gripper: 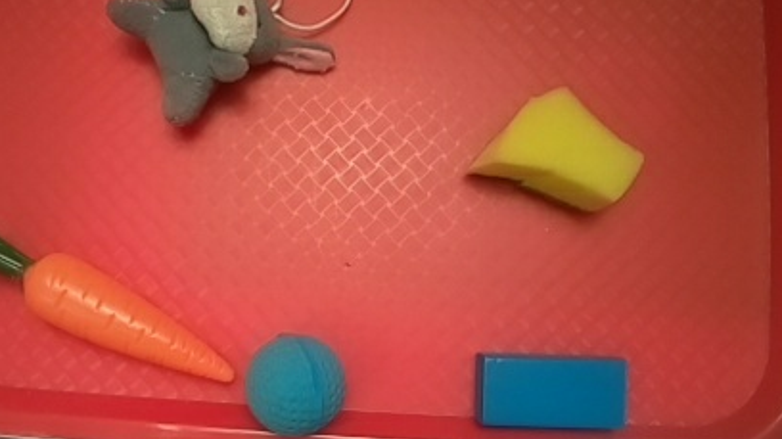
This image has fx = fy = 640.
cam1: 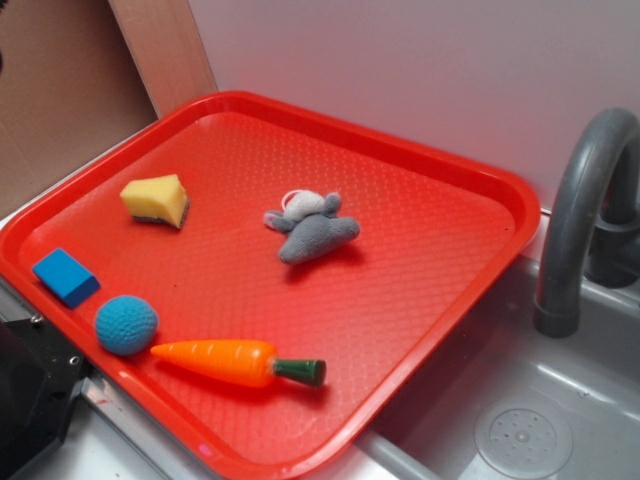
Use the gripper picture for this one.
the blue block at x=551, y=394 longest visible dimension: 65 millimetres.
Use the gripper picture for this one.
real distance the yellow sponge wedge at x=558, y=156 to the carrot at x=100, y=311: 204 millimetres.
